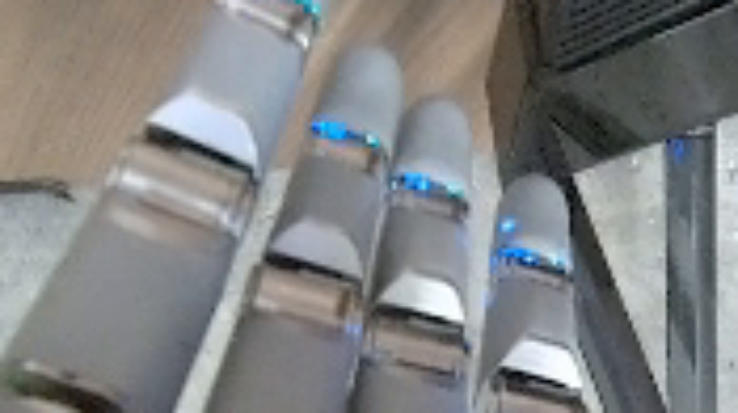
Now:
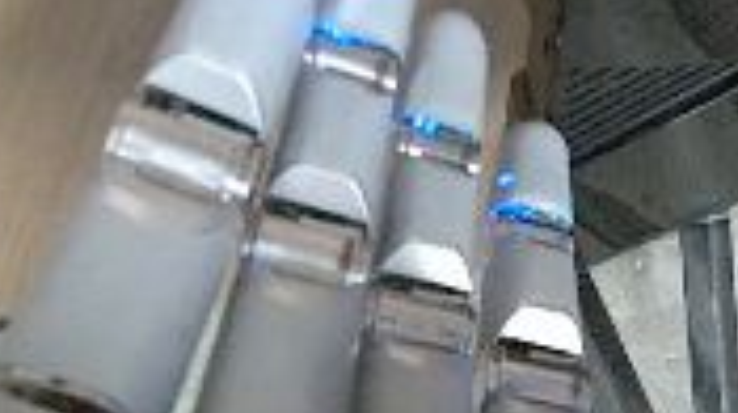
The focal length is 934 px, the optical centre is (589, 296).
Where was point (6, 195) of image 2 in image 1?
[24, 57]
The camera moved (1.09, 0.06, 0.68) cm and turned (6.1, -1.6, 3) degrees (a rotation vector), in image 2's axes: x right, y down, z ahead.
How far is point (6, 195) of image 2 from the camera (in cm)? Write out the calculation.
In image 1: (24, 57)
Lens distortion: small, but non-square pixels can throw off triangulation
Depth ≈ 25.3 cm
